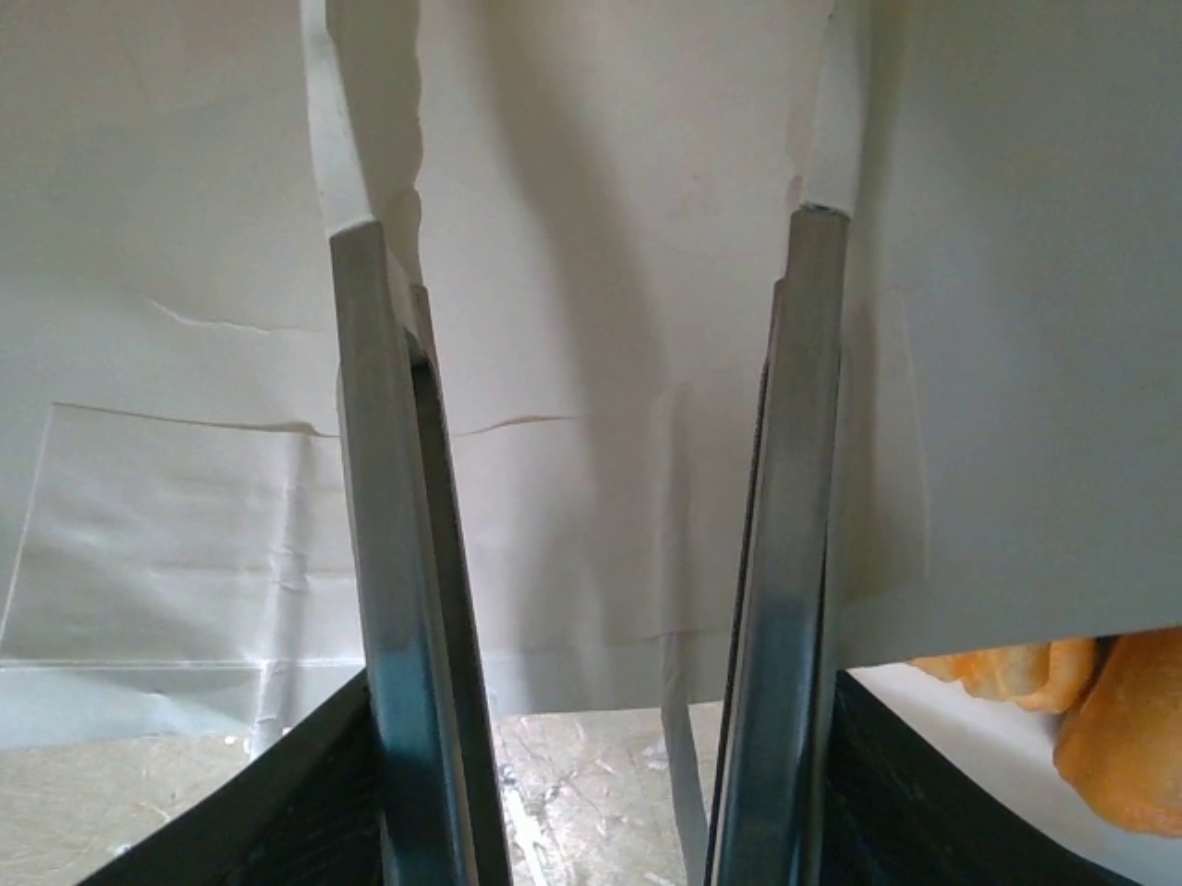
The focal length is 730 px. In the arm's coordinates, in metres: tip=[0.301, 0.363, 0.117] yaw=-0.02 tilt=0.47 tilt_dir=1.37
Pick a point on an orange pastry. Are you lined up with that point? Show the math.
Orange pastry: pixel (1118, 748)
Going straight down, the gripper lands at: (568, 547)
Offset right in the image ~ 0.136 m
Offset up in the image ~ -0.048 m
Image right, in the arm's axes = (cos(yaw), sin(yaw)) = (cos(-0.02), sin(-0.02)) = (1.000, -0.020)
Image up, in the arm's axes = (-sin(yaw), cos(yaw)) = (0.020, 1.000)
Move = offset right * image right + offset up * image up = 0.136 * (1.000, -0.020) + (-0.048) * (0.020, 1.000) = (0.135, -0.051) m
Target = tip + move = (0.301, 0.363) + (0.135, -0.051) = (0.436, 0.312) m
Distance to move = sqrt(0.135**2 + (-0.051)**2) = 0.144 m
Lined up (within 0.02 m)? 0.144 >= 0.02, so no
